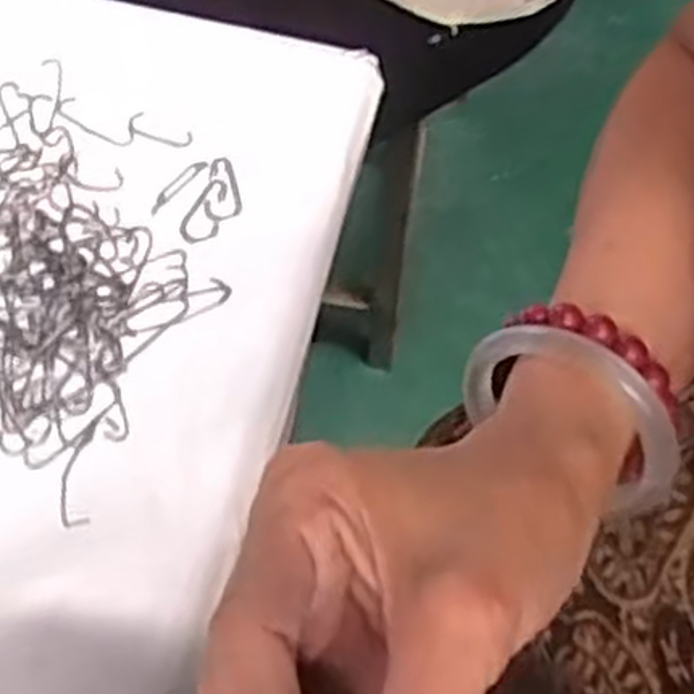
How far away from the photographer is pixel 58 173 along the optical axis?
504 millimetres

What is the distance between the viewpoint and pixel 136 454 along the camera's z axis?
45.4cm

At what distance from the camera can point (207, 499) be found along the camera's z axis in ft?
1.473

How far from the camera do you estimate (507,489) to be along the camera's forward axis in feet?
0.907

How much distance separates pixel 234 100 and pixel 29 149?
0.103m

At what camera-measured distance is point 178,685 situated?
41.9 centimetres

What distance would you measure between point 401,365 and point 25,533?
0.954 meters

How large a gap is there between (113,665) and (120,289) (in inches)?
6.17

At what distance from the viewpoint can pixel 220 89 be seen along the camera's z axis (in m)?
0.527

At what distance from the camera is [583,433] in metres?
0.299

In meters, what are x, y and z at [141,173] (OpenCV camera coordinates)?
(-0.098, -0.082, 0.510)

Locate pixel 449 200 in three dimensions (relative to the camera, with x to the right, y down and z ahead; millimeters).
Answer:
(126, -186, 1396)

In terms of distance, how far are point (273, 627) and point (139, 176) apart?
0.313 m

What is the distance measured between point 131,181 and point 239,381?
114 millimetres

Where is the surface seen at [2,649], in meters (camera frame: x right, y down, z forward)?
(-0.128, 0.111, 0.411)

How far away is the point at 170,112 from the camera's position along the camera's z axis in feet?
1.714

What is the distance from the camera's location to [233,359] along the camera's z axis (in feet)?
1.558
